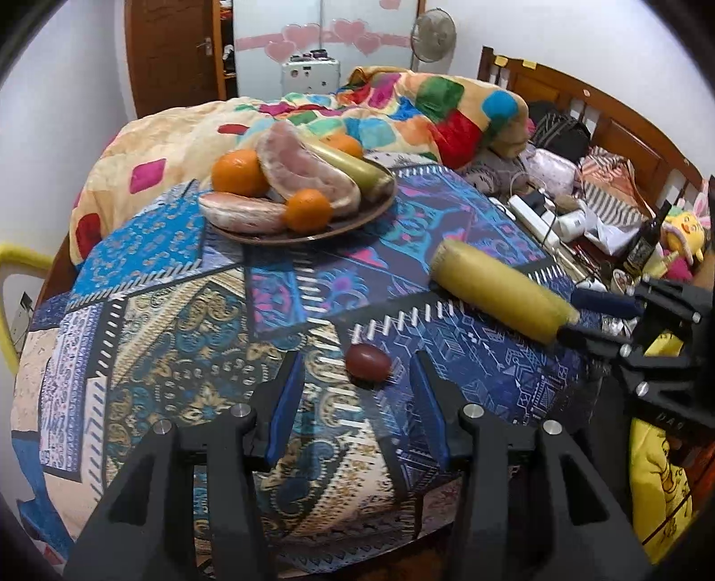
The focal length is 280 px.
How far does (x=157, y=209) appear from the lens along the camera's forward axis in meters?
0.27

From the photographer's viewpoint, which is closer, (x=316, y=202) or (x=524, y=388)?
(x=524, y=388)

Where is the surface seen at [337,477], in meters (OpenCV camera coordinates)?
(-0.009, 0.090, 0.111)

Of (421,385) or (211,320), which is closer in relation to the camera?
(421,385)

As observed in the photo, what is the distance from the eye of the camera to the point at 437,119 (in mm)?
613

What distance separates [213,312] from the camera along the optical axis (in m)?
0.18

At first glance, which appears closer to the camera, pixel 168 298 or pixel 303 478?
pixel 303 478

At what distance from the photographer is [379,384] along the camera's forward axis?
0.15 metres

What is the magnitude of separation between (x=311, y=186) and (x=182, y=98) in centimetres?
259.5

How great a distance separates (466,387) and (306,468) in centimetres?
9.8

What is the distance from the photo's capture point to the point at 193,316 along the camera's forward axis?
0.576 ft

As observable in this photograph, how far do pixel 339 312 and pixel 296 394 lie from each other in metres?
0.09

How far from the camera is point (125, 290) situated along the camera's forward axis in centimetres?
19.1

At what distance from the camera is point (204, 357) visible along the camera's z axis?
15.5 cm

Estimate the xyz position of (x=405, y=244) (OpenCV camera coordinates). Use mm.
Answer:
(41, -39, 231)

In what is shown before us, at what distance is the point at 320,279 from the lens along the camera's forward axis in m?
0.20

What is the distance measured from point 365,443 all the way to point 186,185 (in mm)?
473

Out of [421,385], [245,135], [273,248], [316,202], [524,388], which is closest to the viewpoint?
[421,385]

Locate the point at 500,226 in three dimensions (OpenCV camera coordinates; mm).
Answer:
(149, -67, 256)

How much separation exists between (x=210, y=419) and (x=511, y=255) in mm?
269

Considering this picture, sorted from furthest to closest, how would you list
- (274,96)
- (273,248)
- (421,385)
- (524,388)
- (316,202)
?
1. (274,96)
2. (273,248)
3. (316,202)
4. (524,388)
5. (421,385)

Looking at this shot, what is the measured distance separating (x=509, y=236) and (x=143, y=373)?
13.29 inches

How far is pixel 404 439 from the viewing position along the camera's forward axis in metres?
0.12
